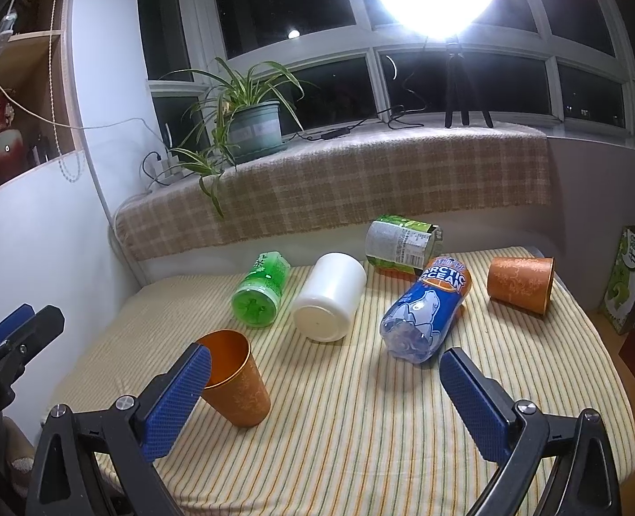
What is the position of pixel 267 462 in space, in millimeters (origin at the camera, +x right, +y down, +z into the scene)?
(-47, 187, 199)

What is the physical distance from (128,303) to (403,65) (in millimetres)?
1314

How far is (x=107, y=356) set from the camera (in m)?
0.374

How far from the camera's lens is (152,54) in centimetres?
76.4

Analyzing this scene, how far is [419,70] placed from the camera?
3.091 feet

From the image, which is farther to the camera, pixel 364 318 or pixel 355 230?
pixel 355 230

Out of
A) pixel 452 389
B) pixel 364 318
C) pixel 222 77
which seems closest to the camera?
pixel 452 389

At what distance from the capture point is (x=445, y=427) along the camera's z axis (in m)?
0.193

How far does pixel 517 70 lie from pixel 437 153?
1128 mm

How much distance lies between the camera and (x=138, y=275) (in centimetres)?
63.7

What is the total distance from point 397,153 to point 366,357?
1.000 ft

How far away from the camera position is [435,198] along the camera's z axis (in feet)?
1.402

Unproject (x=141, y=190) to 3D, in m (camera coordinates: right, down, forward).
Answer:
(-0.518, -0.200, 0.675)

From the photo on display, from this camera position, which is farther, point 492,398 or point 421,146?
point 421,146

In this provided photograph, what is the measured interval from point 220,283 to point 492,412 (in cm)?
52.8

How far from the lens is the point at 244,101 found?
1.721ft

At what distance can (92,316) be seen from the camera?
1.597 ft

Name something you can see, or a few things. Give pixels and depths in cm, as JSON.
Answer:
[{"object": "blue Arctic Ocean bottle", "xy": [426, 312], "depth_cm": 24.8}, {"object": "plant", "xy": [249, 119], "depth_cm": 52.6}, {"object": "green bottle", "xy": [258, 288], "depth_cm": 35.6}, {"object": "green carton", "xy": [404, 245], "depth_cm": 36.8}, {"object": "white cup", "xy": [330, 296], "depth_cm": 30.3}, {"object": "plaid-covered sill", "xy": [344, 187], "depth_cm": 44.2}]
